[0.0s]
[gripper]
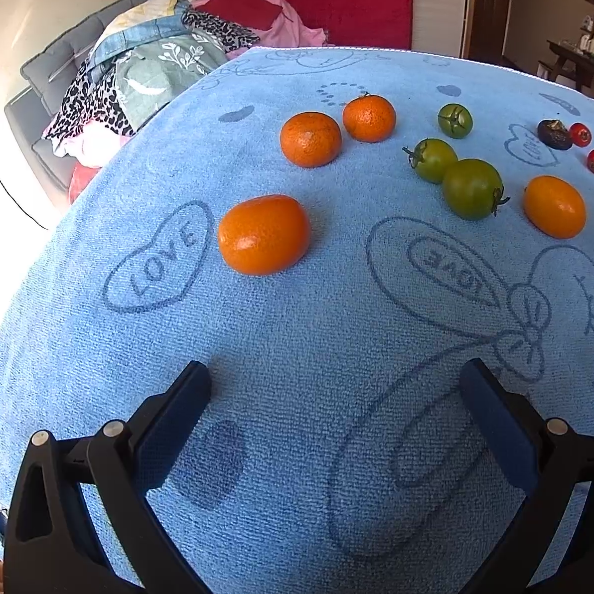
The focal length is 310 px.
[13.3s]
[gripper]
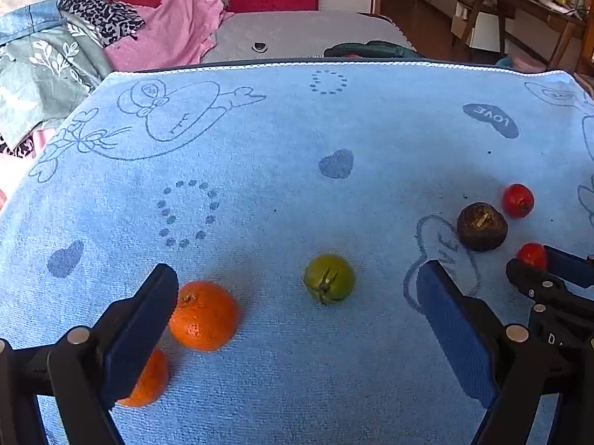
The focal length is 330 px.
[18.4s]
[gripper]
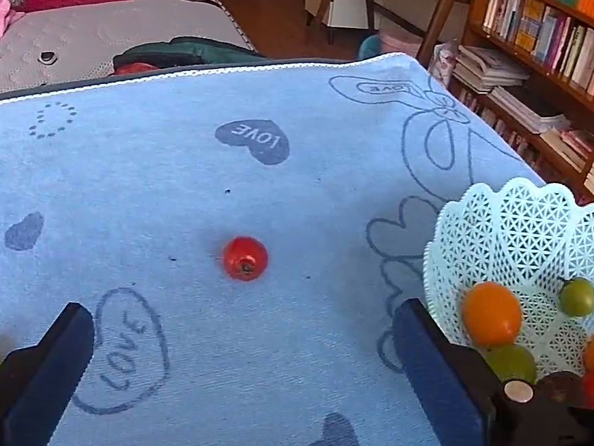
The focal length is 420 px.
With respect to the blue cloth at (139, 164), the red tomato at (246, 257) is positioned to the right in the frame.
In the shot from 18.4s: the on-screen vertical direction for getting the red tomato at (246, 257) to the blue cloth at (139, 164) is up
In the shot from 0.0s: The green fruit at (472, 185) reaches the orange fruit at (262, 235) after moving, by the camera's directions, 10.1 centimeters left, 3.1 centimeters down and 2.4 centimeters back.
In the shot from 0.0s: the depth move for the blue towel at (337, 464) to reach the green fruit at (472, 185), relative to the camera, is farther
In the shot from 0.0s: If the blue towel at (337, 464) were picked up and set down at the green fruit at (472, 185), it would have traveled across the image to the right.
